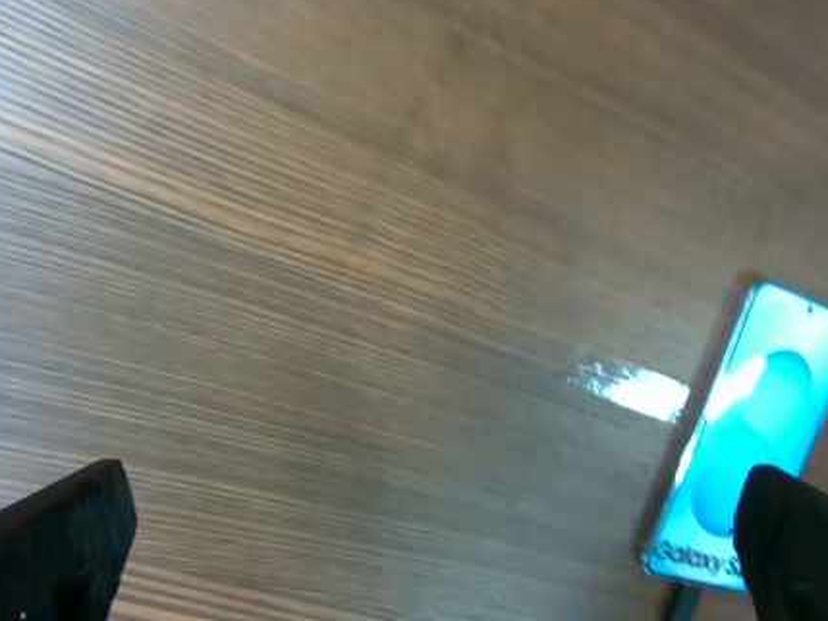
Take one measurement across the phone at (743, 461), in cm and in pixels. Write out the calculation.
Real size ~ 14.4 cm
Endpoints: (694, 583), (810, 299)
Size in pixels = sqrt((810 - 694)**2 + (583 - 299)**2) = 307 px
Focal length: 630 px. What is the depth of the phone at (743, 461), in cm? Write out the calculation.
Distance = focal length * real size / size in pixels = 630 * 14.4 / 307 = 29.6 cm
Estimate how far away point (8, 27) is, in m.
0.188
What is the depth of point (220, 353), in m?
0.220
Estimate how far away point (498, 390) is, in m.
0.255
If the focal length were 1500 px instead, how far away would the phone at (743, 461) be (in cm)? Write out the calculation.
Distance = focal length * real size / size in pixels = 1500 * 14.4 / 307 = 70.4 cm
